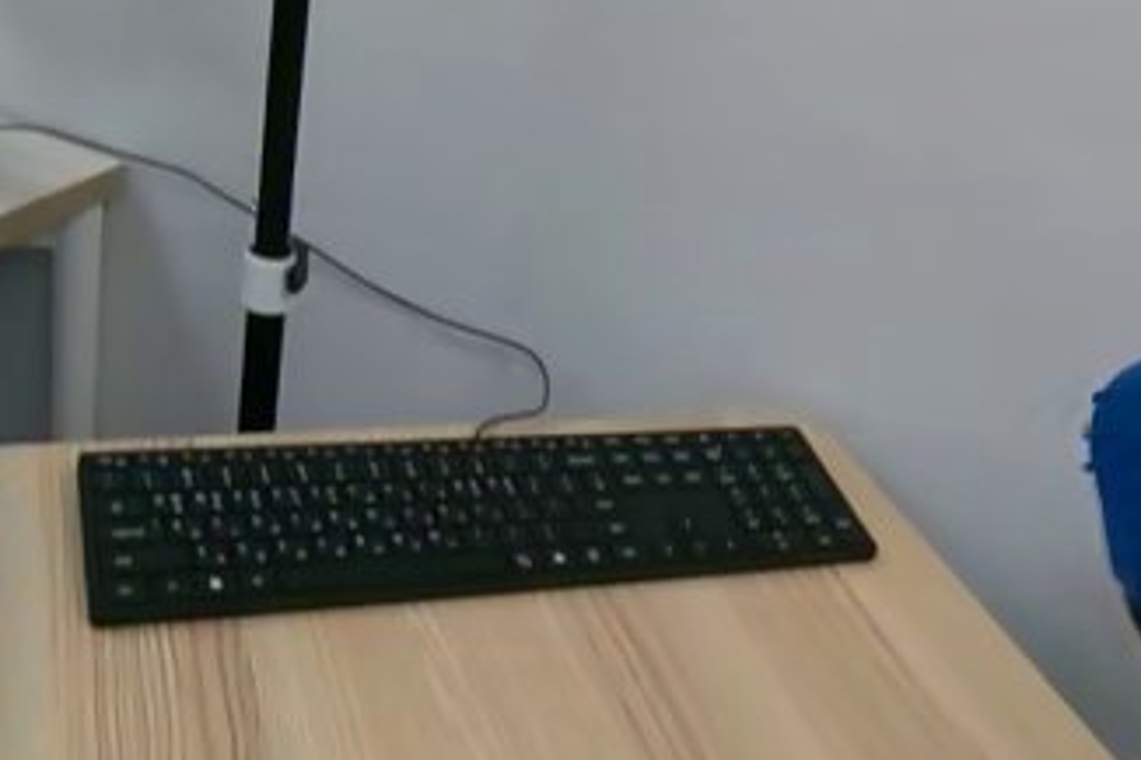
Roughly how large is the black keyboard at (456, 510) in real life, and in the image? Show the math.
True size ≈ 40.4 cm
Opposite edges: (87, 540), (830, 480)
Size in the image = sqrt((830 - 87)^2 + (540 - 480)^2) = 745 px
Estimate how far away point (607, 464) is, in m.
0.769
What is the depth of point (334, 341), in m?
0.999
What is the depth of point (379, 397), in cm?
100.5
